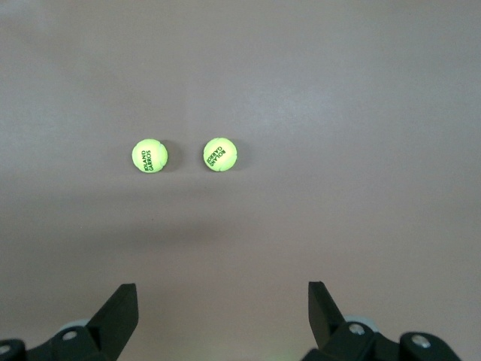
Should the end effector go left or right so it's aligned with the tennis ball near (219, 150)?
Left.
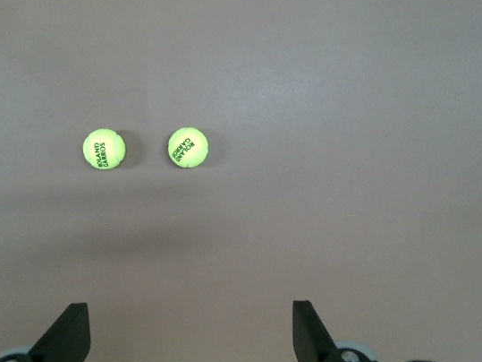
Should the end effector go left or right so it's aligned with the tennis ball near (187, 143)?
Left.
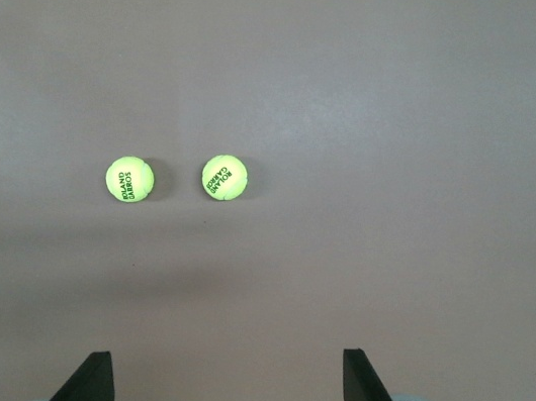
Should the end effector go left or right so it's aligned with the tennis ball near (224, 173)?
Left.
